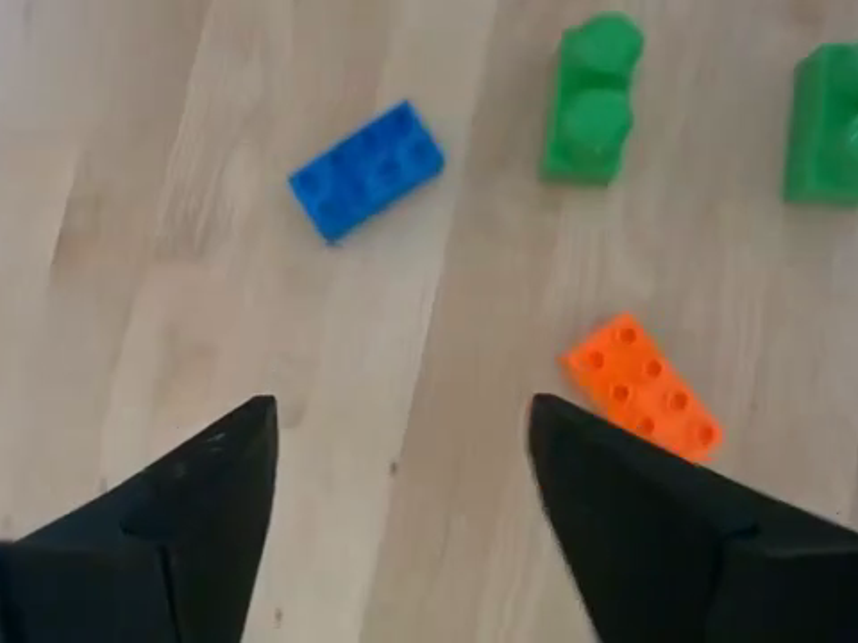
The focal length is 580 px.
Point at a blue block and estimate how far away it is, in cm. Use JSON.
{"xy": [388, 158], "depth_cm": 24.5}
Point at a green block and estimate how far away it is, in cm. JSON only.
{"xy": [603, 45], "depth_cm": 22.4}
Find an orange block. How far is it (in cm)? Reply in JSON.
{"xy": [622, 372], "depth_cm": 22.7}
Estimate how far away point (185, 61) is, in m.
0.281
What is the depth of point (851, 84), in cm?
22.2
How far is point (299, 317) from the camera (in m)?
0.264
